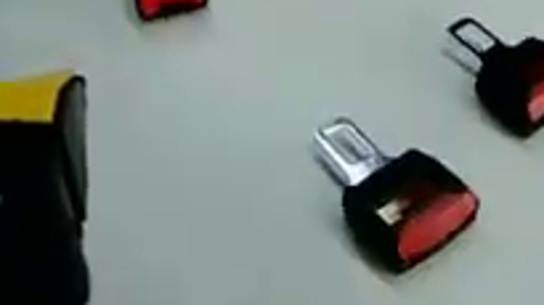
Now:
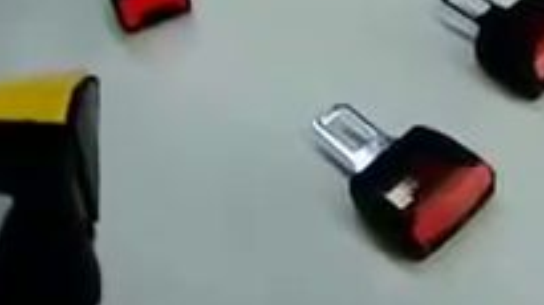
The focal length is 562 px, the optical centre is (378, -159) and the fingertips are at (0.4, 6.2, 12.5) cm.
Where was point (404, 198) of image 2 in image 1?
[393, 215]
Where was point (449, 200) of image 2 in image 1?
[435, 222]
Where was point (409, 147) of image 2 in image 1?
[403, 168]
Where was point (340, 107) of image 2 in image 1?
[343, 121]
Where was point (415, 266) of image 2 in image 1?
[395, 279]
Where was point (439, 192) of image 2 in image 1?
[426, 213]
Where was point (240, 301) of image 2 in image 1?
[227, 297]
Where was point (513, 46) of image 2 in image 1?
[511, 85]
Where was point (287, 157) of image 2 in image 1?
[287, 164]
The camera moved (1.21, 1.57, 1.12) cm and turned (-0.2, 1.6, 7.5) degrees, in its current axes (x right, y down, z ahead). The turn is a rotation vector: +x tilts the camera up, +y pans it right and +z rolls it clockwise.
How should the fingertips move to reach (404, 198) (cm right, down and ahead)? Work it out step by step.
Same point in image 1: (393, 215)
Lens distortion: too large to triangulate
Depth: about 19.0 cm
Right of the camera: about 1.0 cm
Down from the camera: about 14.2 cm
From the fingertips = (right, down, depth) - fingertips = (1.0, 14.2, 19.0) - (0.4, 6.2, 12.5) = (0.6, 8.0, 6.5) cm
Between the fingers? no
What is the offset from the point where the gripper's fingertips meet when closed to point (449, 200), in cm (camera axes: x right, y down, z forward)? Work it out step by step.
Same point in image 1: (435, 222)
Lens distortion: too large to triangulate
Depth: about 19.1 cm
Right of the camera: about 2.8 cm
Down from the camera: about 14.4 cm
From the fingertips = (right, down, depth) - fingertips = (2.8, 14.4, 19.1) - (0.4, 6.2, 12.5) = (2.4, 8.2, 6.6) cm
Between the fingers? no
